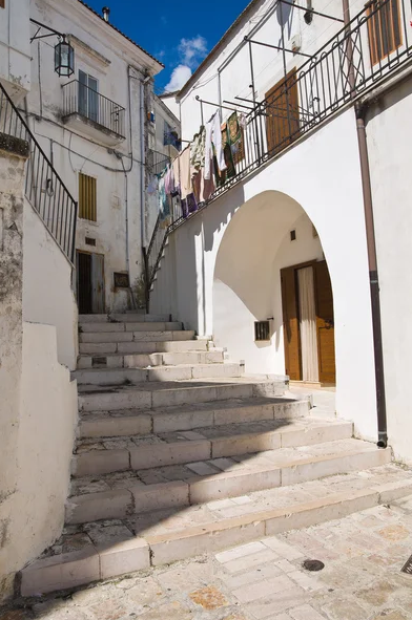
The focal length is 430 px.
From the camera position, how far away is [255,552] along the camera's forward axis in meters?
3.34

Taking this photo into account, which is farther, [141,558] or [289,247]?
[289,247]

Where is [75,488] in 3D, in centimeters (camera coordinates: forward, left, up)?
(386, 116, -159)

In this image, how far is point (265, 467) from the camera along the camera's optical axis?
14.6 ft

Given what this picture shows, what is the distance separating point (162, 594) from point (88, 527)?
3.01ft

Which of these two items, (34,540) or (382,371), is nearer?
(34,540)

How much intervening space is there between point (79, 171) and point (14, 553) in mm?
12709

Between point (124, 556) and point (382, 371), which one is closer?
point (124, 556)

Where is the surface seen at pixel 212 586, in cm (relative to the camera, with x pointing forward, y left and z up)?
(290, -5, -185)

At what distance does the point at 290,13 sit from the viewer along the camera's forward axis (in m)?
8.17

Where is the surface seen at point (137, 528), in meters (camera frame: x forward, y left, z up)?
(3.45, 0.55, -1.74)

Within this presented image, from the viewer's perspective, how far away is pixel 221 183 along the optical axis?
8.43m

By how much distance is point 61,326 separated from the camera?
265 inches

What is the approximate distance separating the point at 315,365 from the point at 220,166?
425cm

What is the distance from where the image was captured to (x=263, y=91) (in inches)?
356

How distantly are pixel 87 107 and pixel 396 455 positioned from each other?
13682 millimetres

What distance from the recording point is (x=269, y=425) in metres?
5.56

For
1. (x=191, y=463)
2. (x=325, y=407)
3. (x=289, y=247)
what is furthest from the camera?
(x=289, y=247)

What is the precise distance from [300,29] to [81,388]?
7.40m

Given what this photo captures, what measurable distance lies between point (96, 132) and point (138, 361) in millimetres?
9359

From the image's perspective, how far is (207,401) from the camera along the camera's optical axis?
6.24m

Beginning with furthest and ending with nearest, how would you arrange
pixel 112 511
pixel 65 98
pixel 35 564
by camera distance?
pixel 65 98, pixel 112 511, pixel 35 564

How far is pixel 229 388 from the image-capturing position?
6470 millimetres
